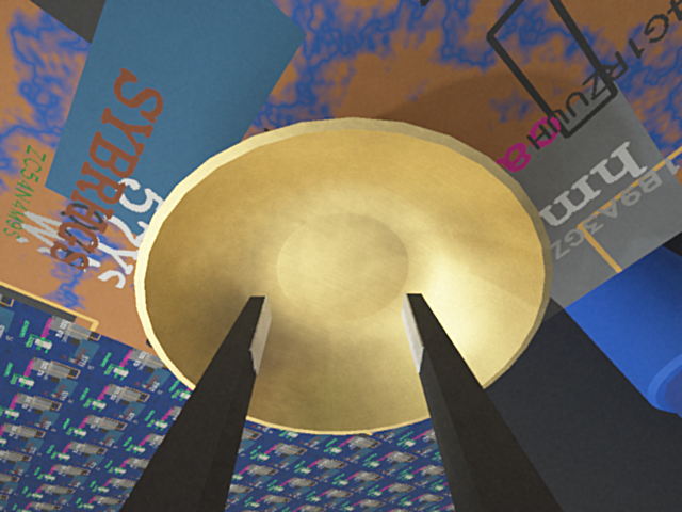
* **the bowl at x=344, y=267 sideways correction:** 0.5 cm to the right.
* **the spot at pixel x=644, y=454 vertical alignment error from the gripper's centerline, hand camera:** 17.7 cm down.
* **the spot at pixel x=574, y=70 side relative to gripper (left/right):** Right.
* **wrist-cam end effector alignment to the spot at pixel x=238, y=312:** 5.1 cm to the left and 2.5 cm down.
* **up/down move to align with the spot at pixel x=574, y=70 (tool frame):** 8.3 cm up.
